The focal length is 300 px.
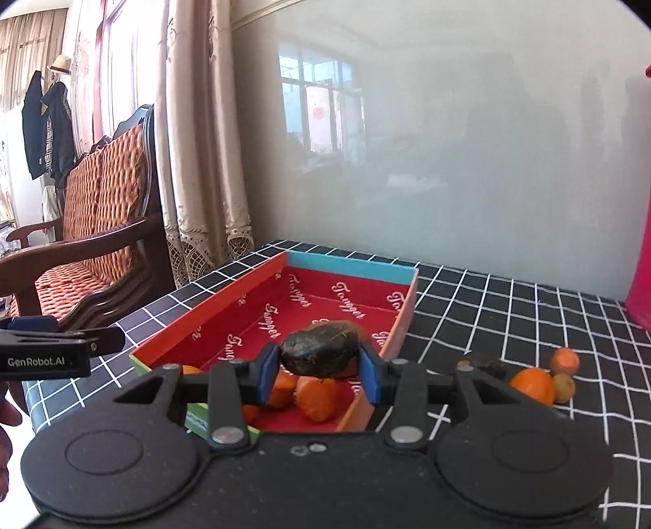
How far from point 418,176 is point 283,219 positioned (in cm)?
31.7

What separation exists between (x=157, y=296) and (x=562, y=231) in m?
0.906

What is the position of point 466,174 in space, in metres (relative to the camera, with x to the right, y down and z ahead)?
(0.232, -0.160, 0.419)

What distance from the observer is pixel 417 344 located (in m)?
0.288

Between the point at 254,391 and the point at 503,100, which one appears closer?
the point at 254,391

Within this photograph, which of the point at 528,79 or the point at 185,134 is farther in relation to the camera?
the point at 185,134

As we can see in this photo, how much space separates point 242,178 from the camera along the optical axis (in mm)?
625

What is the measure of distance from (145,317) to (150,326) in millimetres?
29

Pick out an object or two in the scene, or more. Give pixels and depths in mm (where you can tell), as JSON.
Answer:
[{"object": "small kiwi", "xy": [564, 388], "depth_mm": 175}, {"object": "pink jug", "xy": [643, 262]}, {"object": "black checked cloth", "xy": [509, 326], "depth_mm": 296}, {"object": "red box", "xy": [244, 295], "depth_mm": 320}]

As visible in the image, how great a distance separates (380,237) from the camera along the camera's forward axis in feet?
1.788

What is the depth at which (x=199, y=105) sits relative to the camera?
0.544 m

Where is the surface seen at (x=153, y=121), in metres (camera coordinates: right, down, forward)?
(-0.434, -0.404, 0.632)

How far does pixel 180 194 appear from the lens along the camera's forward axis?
58.6 centimetres

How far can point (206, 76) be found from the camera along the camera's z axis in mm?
526

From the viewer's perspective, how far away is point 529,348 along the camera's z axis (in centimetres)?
25.6

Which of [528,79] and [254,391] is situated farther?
[528,79]

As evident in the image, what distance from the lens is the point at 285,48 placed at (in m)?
0.499

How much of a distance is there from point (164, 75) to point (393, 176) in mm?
541
